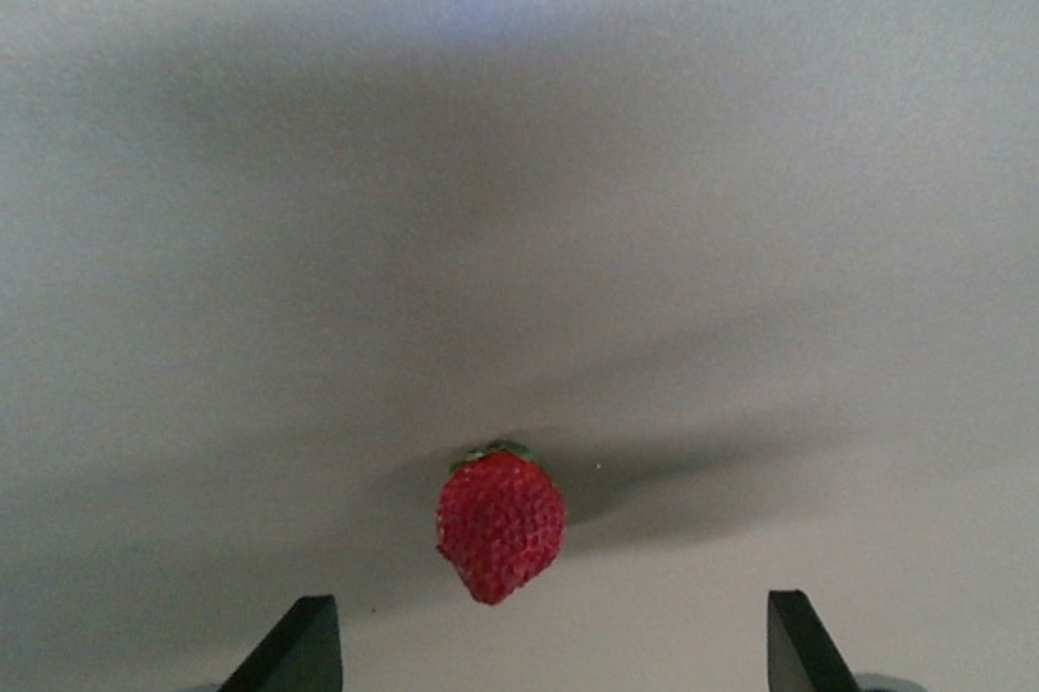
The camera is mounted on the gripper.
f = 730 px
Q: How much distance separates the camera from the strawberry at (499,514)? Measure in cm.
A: Close to 16.6 centimetres.
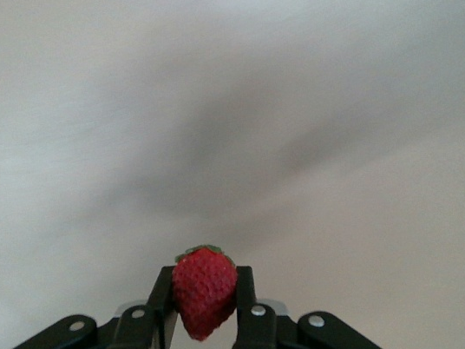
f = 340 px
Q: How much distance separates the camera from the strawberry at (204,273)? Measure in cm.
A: Close to 13.8 centimetres.
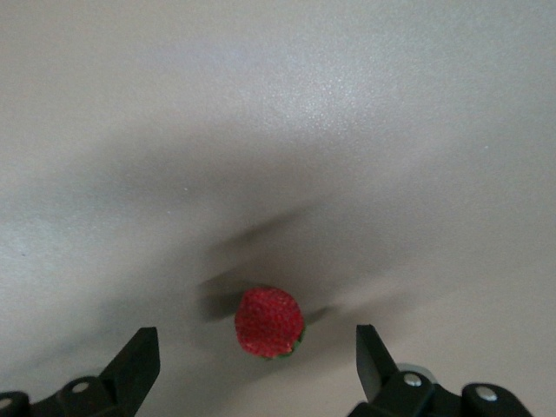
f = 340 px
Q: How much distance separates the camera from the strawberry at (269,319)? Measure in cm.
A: Close to 15.4 centimetres.
